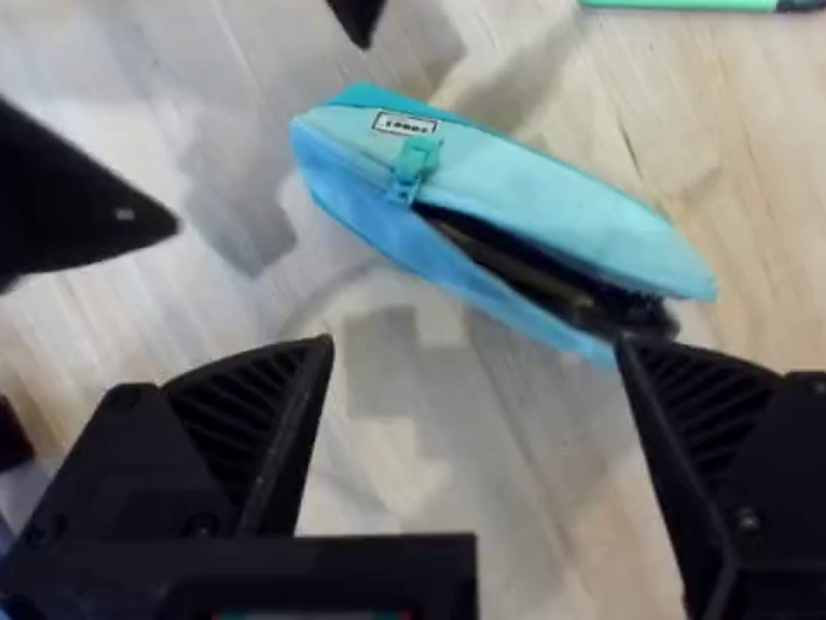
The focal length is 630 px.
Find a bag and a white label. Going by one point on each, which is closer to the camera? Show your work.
Bag: at (499, 223), depth ≈ 28.8 cm
White label: at (403, 126), depth ≈ 32.0 cm
Compare the depths: 28.8 < 32.0
Closer: bag
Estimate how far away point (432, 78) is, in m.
0.367
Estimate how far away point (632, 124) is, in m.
0.373
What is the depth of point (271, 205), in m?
0.374
